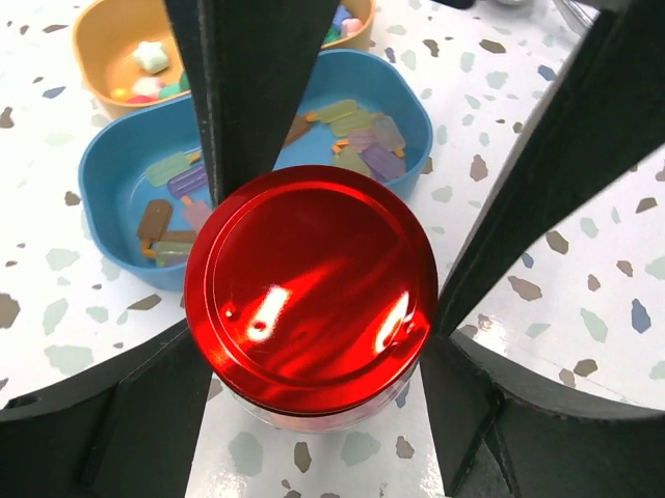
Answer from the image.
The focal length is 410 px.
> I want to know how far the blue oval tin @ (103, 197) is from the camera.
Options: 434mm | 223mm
223mm
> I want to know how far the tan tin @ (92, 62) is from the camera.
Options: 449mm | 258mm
258mm
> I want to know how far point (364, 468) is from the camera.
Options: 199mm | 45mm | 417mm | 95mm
199mm
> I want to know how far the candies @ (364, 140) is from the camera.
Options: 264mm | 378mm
264mm
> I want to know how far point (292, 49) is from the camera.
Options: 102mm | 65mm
102mm
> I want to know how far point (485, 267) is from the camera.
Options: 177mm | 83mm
83mm
